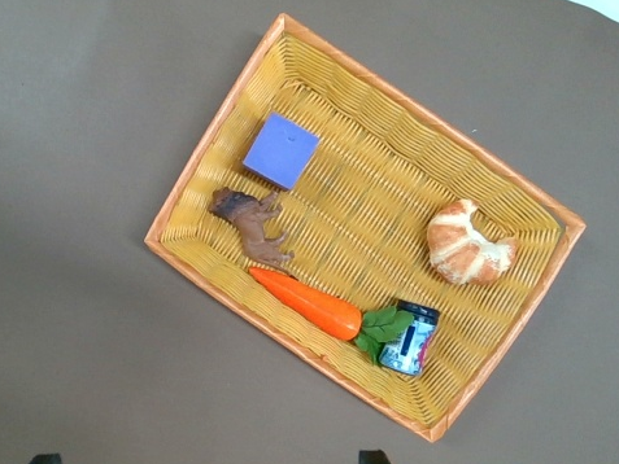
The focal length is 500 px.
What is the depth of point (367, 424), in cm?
60.5
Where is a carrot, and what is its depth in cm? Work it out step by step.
Position in the image: (334, 314)
Endpoints: (260, 284), (359, 327)
Span in pixels = √((359 - 260)² + (327 - 284)²) = 108 px
Real span ≈ 12.2 cm
Distance = focal length · real span / span in pixels = 500 · 12.2 / 108 = 56.5 cm
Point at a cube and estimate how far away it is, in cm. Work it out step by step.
Position in the image: (278, 157)
Endpoints: (266, 178), (296, 125)
Span in pixels = √((296 - 266)² + (178 - 125)²) = 61 px
Real span ≈ 6.3 cm
Distance = focal length · real span / span in pixels = 500 · 6.3 / 61 = 51.6 cm
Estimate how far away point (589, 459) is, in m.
0.595
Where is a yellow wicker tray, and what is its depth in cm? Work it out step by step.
Position in the image: (388, 163)
Endpoints: (209, 127), (515, 337)
Span in pixels = √((515 - 209)² + (337 - 127)²) = 371 px
Real span ≈ 39.2 cm
Distance = focal length · real span / span in pixels = 500 · 39.2 / 371 = 52.8 cm
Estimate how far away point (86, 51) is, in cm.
59.6
